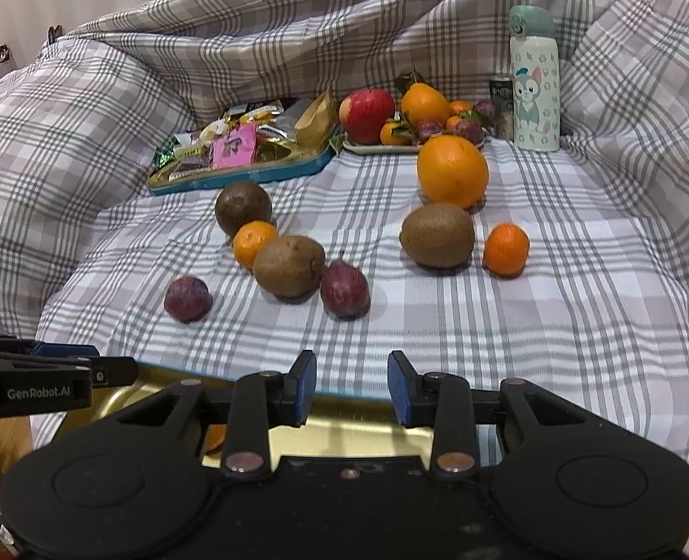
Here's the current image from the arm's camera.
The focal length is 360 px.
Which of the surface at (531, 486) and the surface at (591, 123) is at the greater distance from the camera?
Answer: The surface at (591, 123) is the farther one.
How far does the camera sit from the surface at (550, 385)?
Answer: Somewhere near 195 millimeters.
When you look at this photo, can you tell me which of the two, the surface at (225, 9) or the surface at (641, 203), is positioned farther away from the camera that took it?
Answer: The farther one is the surface at (225, 9).
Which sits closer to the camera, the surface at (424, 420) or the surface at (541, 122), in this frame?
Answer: The surface at (424, 420) is nearer the lens.
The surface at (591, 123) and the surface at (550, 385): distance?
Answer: Around 341 millimeters, point to point.
